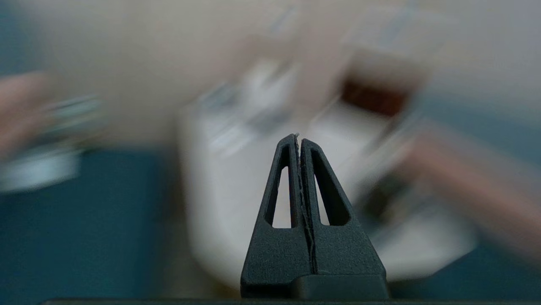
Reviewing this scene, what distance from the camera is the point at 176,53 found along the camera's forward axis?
1.377 metres

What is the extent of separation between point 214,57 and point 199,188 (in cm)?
96.6

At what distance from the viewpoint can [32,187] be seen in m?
1.001

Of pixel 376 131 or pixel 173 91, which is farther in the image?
pixel 173 91

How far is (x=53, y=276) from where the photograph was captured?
0.700 metres

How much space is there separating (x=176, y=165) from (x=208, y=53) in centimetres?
67.1

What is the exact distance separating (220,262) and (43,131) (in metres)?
1.198

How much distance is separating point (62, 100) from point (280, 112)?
103.7 centimetres

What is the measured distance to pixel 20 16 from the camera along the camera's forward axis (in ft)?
3.423

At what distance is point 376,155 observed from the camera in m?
0.624

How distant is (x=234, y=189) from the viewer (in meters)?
0.739

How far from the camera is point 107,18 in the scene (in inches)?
47.82

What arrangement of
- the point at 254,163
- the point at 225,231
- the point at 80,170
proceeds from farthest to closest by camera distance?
1. the point at 80,170
2. the point at 254,163
3. the point at 225,231

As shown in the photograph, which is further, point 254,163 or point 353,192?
point 254,163

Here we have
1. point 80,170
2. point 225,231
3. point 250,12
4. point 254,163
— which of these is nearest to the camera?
point 225,231

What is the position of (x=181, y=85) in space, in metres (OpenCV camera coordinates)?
(-0.472, -0.376, 1.455)

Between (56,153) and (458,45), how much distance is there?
196.4 centimetres

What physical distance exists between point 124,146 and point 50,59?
50.1 cm

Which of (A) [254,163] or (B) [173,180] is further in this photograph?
(B) [173,180]

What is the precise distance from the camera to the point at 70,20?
3.853 ft

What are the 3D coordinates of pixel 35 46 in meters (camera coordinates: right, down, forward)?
(-0.986, -0.459, 1.151)

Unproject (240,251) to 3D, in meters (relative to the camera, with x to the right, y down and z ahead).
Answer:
(-0.058, 0.182, 0.532)

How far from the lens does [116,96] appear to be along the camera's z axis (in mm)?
1374
